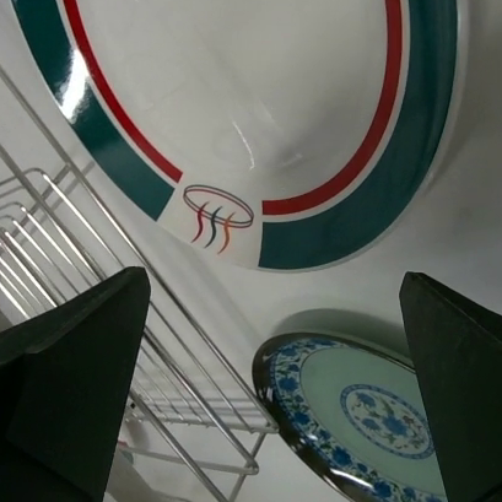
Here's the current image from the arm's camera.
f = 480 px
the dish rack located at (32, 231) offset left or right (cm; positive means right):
-20
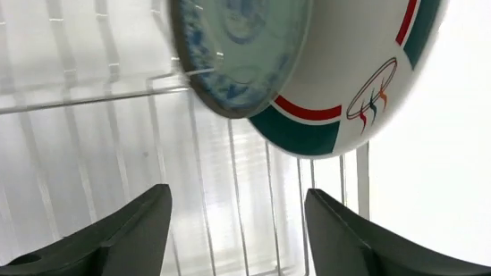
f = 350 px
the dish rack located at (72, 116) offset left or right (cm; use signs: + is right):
-13
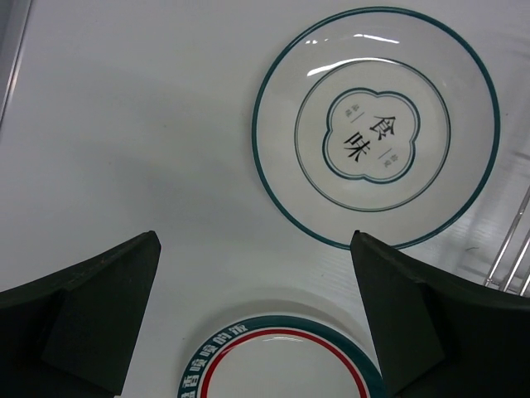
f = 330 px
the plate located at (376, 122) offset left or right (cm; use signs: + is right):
10
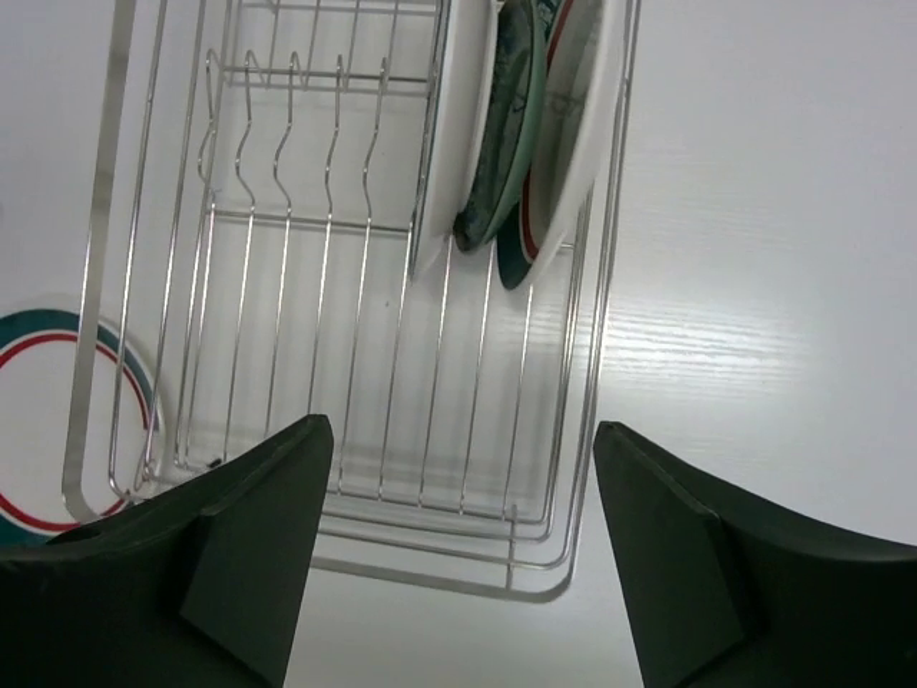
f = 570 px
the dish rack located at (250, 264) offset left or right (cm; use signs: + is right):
-16
